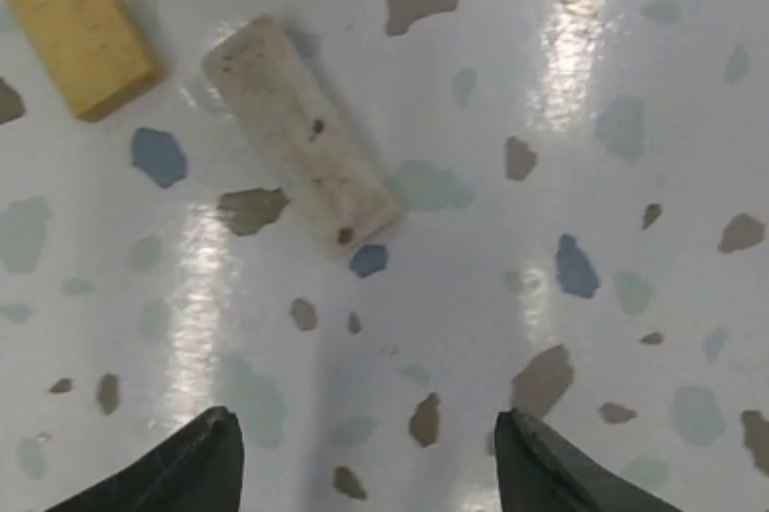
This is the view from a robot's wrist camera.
If you rotated this photo by 180 degrees, would the yellow-tan block at (81, 31) be the lower of the two, compared with the pale block at (301, 131)?
1: no 2: yes
=> 2: yes
If the yellow-tan block at (81, 31) stays put and the pale block at (301, 131) is nudged so they touch, which way is the pale block at (301, 131) nudged, right or left, as the camera sees it?
1: right 2: left
=> 2: left
If sunlight bounced off a mirror at the yellow-tan block at (81, 31) and landed on the pale block at (301, 131), which way in the frame would the reflected light travel, left or right?
1: left 2: right
=> 2: right
